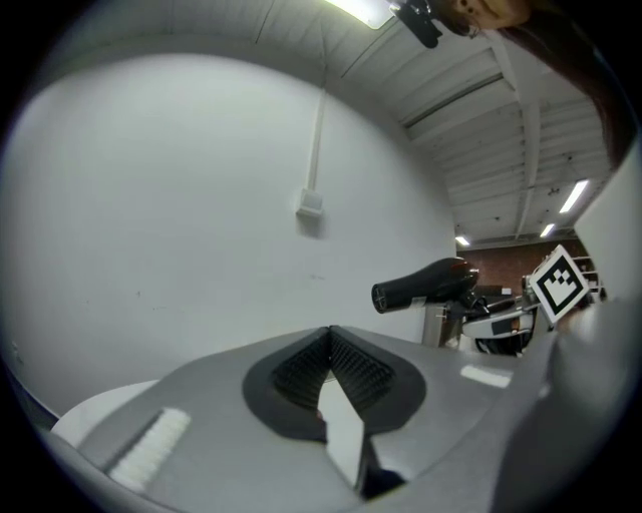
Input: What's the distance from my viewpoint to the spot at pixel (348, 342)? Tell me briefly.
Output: Somewhere near 8.7cm.
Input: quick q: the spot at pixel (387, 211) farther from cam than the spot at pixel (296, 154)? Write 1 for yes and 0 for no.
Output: 1
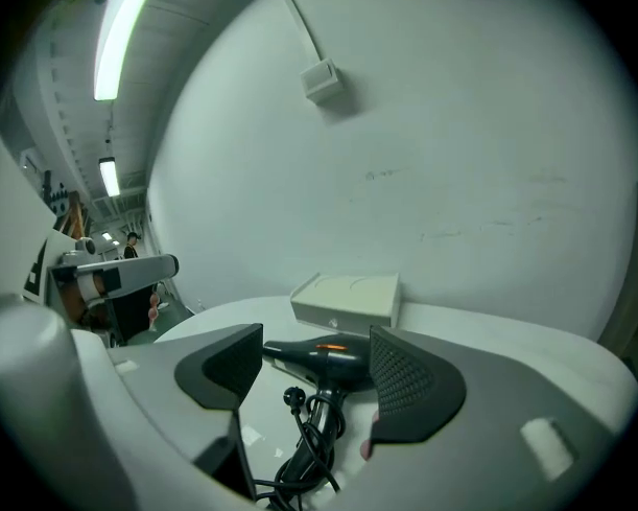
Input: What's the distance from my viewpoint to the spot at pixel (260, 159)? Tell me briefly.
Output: Somewhere near 44.5cm.
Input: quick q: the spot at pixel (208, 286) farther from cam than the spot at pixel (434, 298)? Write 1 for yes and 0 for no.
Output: 1
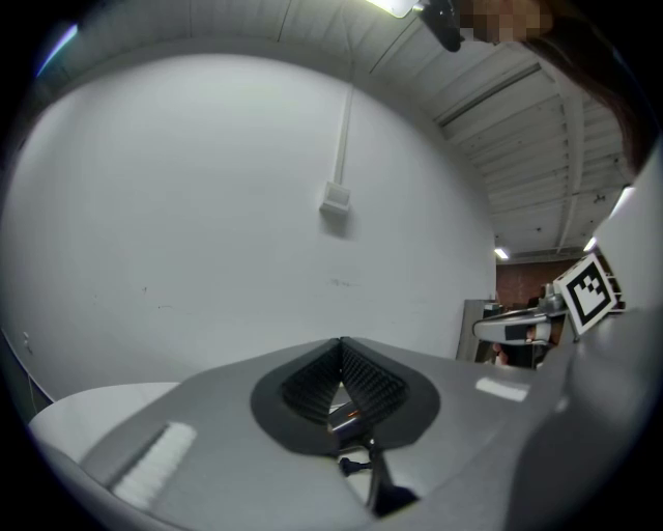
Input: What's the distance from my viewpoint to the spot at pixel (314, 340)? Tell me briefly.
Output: Somewhere near 44.5cm.
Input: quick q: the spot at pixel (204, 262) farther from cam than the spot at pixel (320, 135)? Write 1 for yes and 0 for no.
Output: 0
